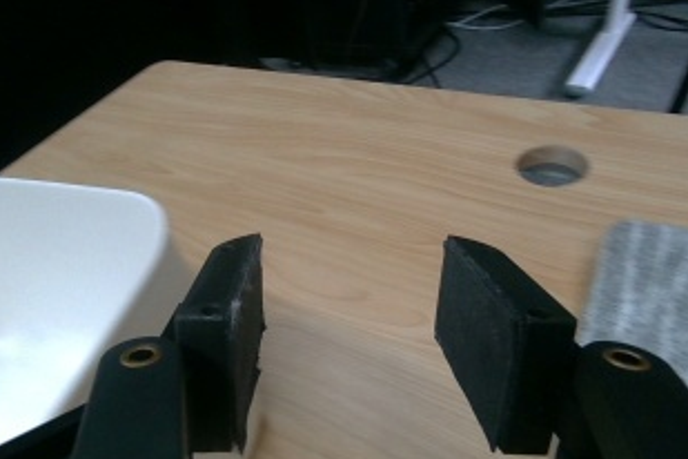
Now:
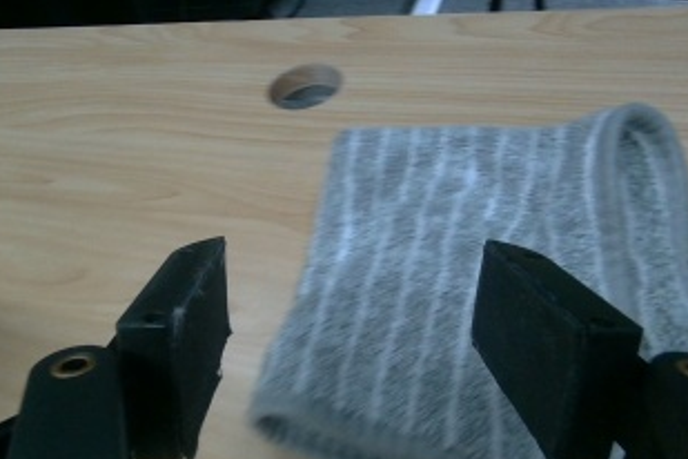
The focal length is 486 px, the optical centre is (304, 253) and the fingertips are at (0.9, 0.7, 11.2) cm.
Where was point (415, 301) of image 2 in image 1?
out of view
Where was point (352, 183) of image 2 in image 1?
[633, 268]
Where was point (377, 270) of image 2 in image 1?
[667, 347]
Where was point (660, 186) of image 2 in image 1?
out of view
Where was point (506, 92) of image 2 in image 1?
out of view
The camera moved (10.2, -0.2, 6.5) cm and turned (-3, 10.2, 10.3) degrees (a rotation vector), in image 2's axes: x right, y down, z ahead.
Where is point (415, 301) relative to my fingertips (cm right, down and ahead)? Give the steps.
Same point in image 1: out of view, so can't triangulate
Estimated depth ≈ 17.6 cm
Right of the camera = (x - centre x) * depth / focal length = (415 - 304) * 17.6 / 486 = 4.0 cm
Down from the camera = (y - centre y) * depth / focal length = (301 - 253) * 17.6 / 486 = 1.7 cm
Offset = (right, down, depth) - fingertips = (4.0, 1.7, 17.6) - (0.9, 0.7, 11.2) = (3.1, 1.0, 6.4) cm
Would closing now pinch that exact spot? no
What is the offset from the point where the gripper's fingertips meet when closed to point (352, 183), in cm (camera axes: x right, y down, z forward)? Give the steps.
Same point in image 1: (633, 268)
Lens distortion: small
Without the rotation = (633, 268) rotated by (3, -10.2, -10.3) degrees = (516, 196)
Parallax in x = 516 - 352 = 164 px
Pixels from centre = 516 - 304 = 212 px
Depth = (focal length * move right - pixels from centre * move ahead) / parallax = (486 * 10.2 - 212 * 6.5) / 164 = (4957.2 - 1378) / 164 = 3579.2 / 164 = 21.8 cm
Right of the camera = (x - centre x) * depth / focal length = (352 - 304) * 21.8 / 486 = 2.2 cm
Down from the camera = (y - centre y) * depth / focal length = (183 - 253) * 21.8 / 486 = -3.1 cm
Offset = (right, down, depth) - fingertips = (2.2, -3.1, 21.8) - (0.9, 0.7, 11.2) = (1.3, -3.8, 10.6) cm
Would closing now pinch that exact spot? no
